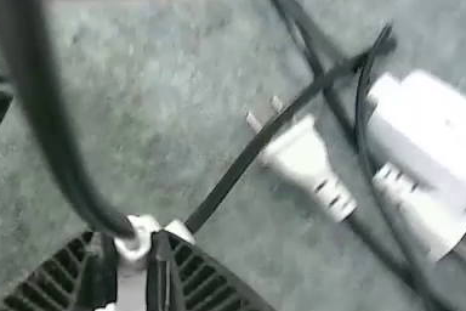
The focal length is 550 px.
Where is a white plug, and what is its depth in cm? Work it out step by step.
Position in the image: (297, 154)
Endpoints: (283, 133), (344, 218)
Size in the image = sqrt((344 - 283)^2 + (218 - 133)^2) = 105 px
True size ≈ 4.0 cm
Depth = focal length * true size / size in the image = 550 * 4.0 / 105 = 21.0 cm
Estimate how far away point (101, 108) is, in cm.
22.2
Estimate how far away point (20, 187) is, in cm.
20.9
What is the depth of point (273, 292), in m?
0.208
